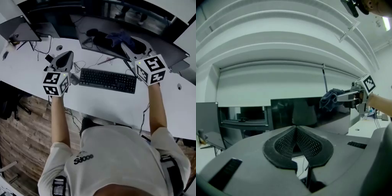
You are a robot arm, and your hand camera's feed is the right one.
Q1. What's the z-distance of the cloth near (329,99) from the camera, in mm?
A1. The camera is 209 mm from the cloth near (329,99).

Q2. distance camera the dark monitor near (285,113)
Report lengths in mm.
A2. 274 mm.

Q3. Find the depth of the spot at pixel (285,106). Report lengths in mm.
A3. It's 276 mm away.

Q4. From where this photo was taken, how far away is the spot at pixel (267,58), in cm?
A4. Roughly 64.8 cm.

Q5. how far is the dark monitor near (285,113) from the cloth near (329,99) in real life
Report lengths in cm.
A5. ~20.7 cm

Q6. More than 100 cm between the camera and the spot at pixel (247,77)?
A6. no

